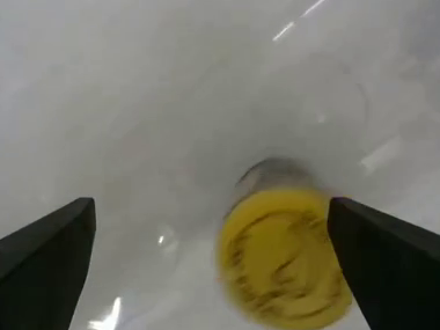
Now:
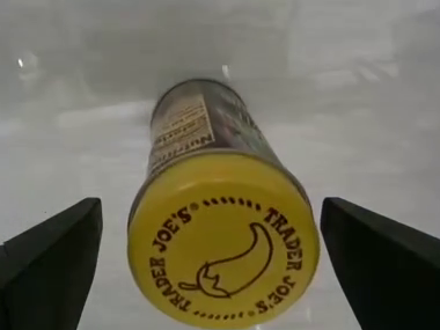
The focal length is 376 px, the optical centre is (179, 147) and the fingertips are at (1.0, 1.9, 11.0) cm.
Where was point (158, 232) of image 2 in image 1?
[233, 255]
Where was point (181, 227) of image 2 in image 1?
[246, 245]
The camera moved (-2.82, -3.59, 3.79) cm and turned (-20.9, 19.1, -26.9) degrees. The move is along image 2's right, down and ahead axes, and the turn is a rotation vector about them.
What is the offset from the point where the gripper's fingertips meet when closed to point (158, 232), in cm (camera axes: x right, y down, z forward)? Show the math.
Match in image 1: (233, 255)
Lens distortion: small
Corrected for the turn = (233, 255) rotated by (20.9, -19.1, 26.9) degrees = (88, 102)
Parallax in y = 102 - 232 = -130 px
Pixels from centre = 102 - 147 = -45 px
Depth = (focal length * move down - pixels from centre * move ahead) / parallax = (376 * (-3.59) - (-45) * 3.79) / (-130) = (-1349.84 - (-170.55)) / (-130) = -1179.29 / (-130) = 9.1 cm
Right of the camera = (x - centre x) * depth / focal length = (158 - 179) * 9.1 / 376 = -0.5 cm
Down from the camera = (y - centre y) * depth / focal length = (232 - 147) * 9.1 / 376 = 2.1 cm
From the fingertips = (right, down, depth) - fingertips = (-0.5, 2.1, 9.1) - (1.0, 1.9, 11.0) = (-1.5, 0.2, -1.9) cm
Between the fingers? yes
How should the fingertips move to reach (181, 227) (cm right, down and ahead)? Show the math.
Match in image 1: (246, 245)
Lens distortion: small
Corrected for the turn = (246, 245) rotated by (20.9, -19.1, 26.9) degrees = (104, 99)
Parallax in y = 99 - 227 = -128 px
Pixels from centre = 99 - 147 = -48 px
Depth = (focal length * move down - pixels from centre * move ahead) / parallax = (376 * (-3.59) - (-48) * 3.79) / (-128) = (-1349.84 - (-181.92)) / (-128) = -1167.92 / (-128) = 9.1 cm
Right of the camera = (x - centre x) * depth / focal length = (181 - 179) * 9.1 / 376 = 0.0 cm
Down from the camera = (y - centre y) * depth / focal length = (227 - 147) * 9.1 / 376 = 1.9 cm
From the fingertips = (right, down, depth) - fingertips = (0.0, 1.9, 9.1) - (1.0, 1.9, 11.0) = (-1.0, 0.0, -1.9) cm
Between the fingers? yes
